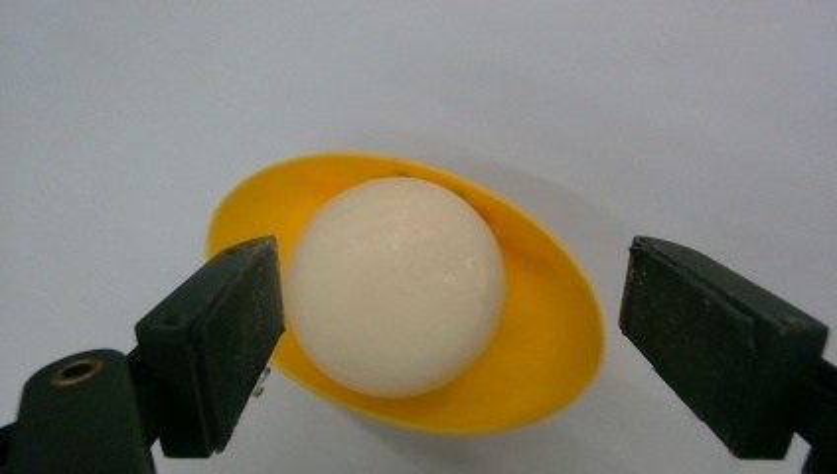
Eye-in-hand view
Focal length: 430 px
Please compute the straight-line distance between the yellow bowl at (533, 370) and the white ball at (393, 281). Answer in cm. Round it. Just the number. 5
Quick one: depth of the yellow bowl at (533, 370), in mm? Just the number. 130
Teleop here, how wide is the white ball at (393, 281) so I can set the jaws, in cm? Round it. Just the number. 6
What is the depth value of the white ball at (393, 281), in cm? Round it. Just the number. 12
